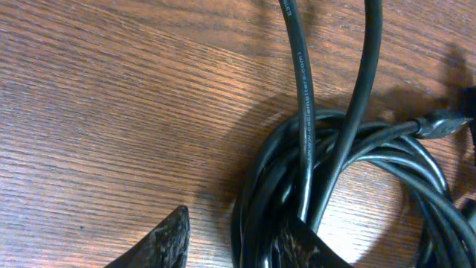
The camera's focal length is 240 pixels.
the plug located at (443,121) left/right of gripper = right
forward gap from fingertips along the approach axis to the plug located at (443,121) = 3cm
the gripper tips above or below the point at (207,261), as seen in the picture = above
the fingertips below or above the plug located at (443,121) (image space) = below
